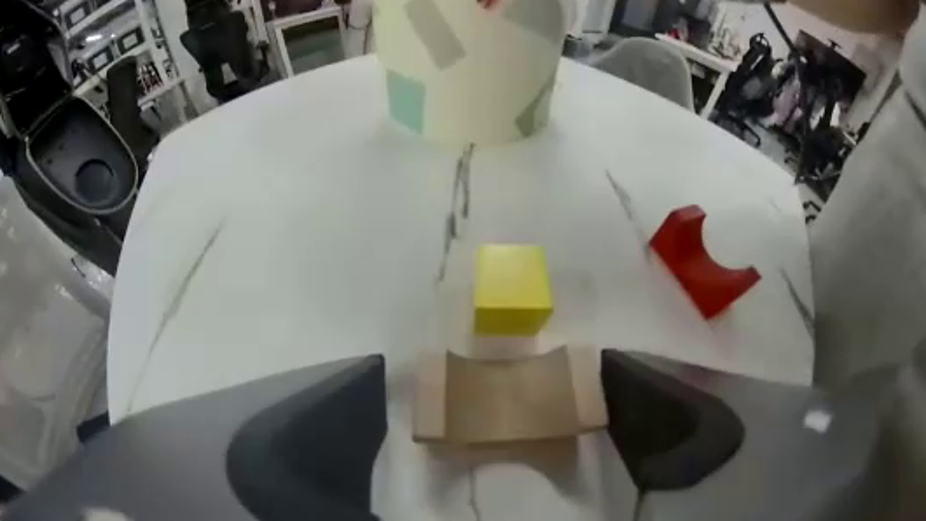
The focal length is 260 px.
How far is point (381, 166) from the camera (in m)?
0.195
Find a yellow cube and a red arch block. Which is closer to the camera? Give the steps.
Yellow cube: pixel (512, 303), depth ≈ 9.8 cm
Red arch block: pixel (711, 284), depth ≈ 12.3 cm
Compare the depths: 9.8 < 12.3
Answer: yellow cube
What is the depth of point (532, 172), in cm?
20.3
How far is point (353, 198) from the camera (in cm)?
17.0
